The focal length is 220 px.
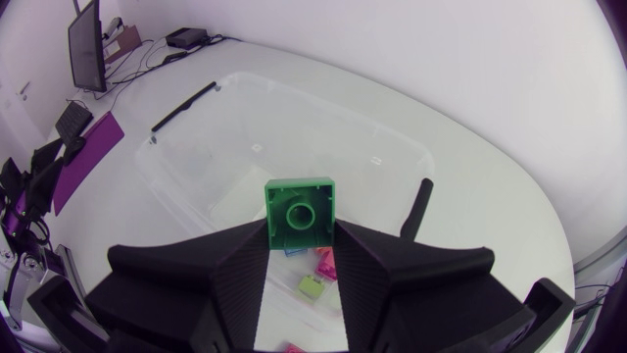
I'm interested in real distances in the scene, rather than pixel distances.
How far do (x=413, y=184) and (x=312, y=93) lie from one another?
0.40 metres

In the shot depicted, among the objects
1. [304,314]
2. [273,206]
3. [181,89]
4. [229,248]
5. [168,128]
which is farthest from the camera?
[181,89]

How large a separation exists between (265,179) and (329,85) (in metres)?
0.32

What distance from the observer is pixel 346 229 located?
8.0 centimetres

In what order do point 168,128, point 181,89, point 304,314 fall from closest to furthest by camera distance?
point 168,128 → point 304,314 → point 181,89

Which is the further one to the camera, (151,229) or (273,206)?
(151,229)

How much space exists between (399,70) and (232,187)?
490 millimetres

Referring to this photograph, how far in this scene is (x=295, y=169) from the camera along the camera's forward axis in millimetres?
347

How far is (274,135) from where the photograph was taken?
0.32 m

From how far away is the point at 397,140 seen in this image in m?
0.21

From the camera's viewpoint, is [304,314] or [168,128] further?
[304,314]

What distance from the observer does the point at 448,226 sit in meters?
0.33

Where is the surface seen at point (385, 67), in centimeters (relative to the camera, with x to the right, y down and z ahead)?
(21.6, -26.3, 52.9)

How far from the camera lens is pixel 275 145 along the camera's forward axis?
1.094 feet

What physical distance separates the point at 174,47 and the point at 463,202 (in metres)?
1.23

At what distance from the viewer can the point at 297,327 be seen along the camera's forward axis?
9.68 inches

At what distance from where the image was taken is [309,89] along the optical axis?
546 mm

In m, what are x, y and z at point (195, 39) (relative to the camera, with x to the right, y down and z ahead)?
(-0.474, -0.545, 0.771)

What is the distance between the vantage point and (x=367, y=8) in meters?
0.43

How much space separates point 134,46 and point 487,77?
2388 mm

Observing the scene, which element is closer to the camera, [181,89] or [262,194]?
[262,194]

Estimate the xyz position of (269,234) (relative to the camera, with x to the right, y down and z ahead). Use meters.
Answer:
(-0.016, 0.032, 0.100)

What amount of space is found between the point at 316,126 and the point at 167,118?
183 mm
